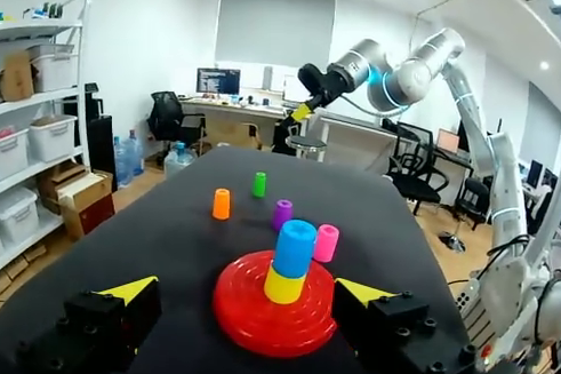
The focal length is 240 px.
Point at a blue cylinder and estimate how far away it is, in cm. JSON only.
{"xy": [297, 238], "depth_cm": 24.6}
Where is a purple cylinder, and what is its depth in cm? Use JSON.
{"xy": [285, 207], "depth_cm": 46.3}
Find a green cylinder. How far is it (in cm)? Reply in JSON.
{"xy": [258, 184], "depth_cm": 58.8}
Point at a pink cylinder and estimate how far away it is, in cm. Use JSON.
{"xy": [327, 236], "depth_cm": 37.6}
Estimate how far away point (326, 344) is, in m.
0.25
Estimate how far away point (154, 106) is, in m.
2.52
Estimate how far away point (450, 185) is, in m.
2.47
